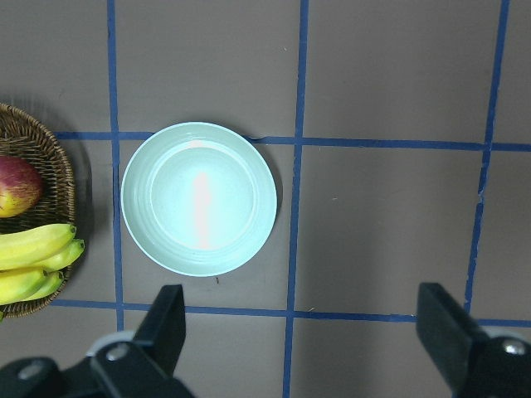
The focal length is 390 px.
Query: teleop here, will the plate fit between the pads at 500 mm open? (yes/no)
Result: Yes.
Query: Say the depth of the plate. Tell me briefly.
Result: Somewhere near 510 mm.
